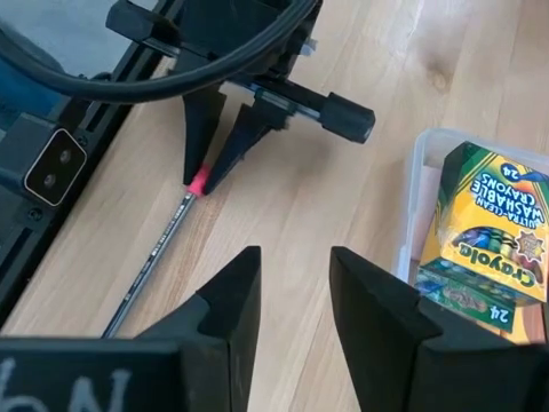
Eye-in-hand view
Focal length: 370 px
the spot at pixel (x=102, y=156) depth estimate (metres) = 0.28
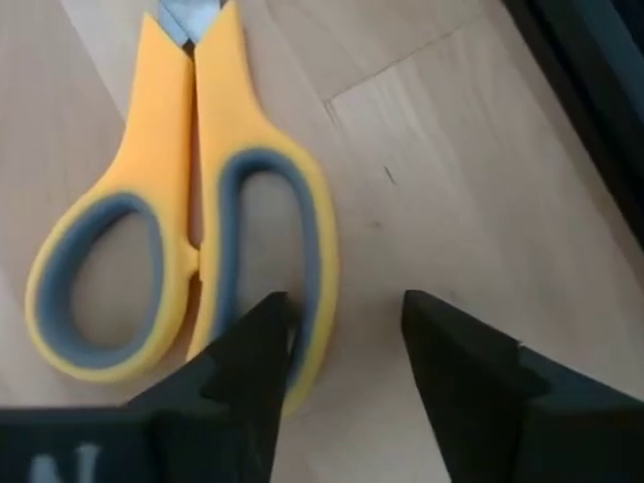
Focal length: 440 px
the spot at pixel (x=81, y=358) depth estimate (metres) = 0.10
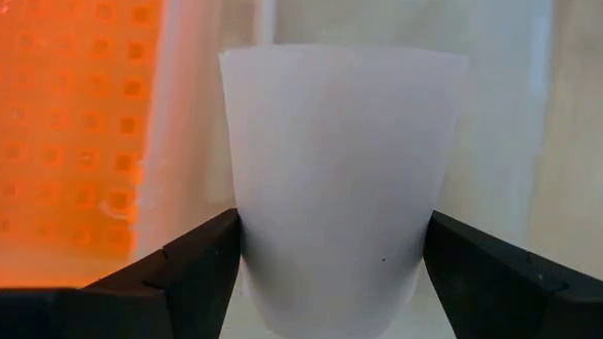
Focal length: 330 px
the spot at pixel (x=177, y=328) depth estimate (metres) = 0.07
